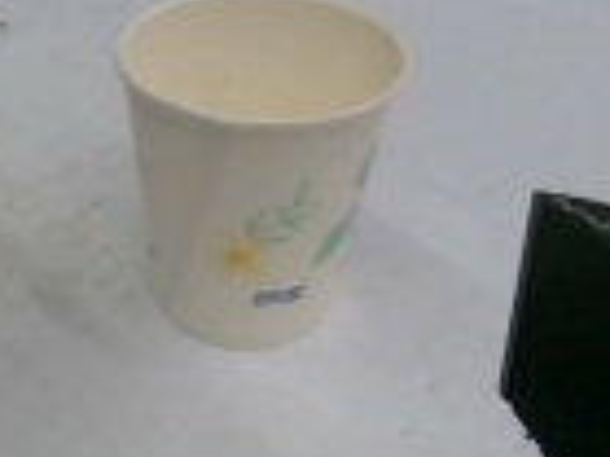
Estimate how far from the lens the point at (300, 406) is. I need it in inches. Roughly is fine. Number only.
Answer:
10
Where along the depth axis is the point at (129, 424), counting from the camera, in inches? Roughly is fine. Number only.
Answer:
10
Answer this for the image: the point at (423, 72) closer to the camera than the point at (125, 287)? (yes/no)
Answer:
No.
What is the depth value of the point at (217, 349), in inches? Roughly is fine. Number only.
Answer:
11
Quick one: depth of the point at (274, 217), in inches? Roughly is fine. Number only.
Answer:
9
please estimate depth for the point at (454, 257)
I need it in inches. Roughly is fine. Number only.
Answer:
13
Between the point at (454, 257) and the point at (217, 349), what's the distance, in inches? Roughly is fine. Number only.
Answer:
3
